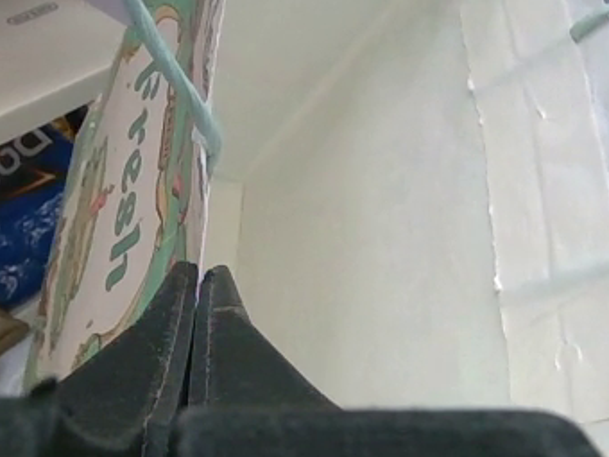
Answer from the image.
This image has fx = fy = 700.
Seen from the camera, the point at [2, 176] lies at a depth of 0.566 metres.
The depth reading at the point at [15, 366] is 0.526 metres.
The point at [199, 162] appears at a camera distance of 0.134 metres.
